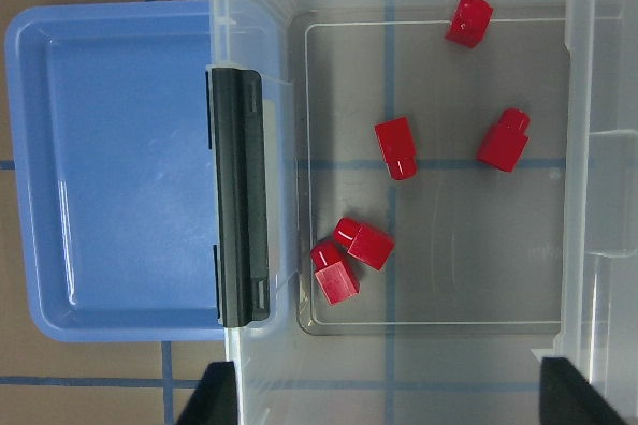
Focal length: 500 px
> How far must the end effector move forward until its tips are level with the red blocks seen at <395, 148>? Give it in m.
0.316 metres.
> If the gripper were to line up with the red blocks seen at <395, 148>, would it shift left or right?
Right.
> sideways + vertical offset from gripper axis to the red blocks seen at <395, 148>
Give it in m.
0.031 metres right, then 0.062 metres up.
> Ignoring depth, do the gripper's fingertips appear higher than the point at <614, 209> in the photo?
No.
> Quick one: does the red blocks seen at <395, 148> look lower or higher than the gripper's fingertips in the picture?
Higher.
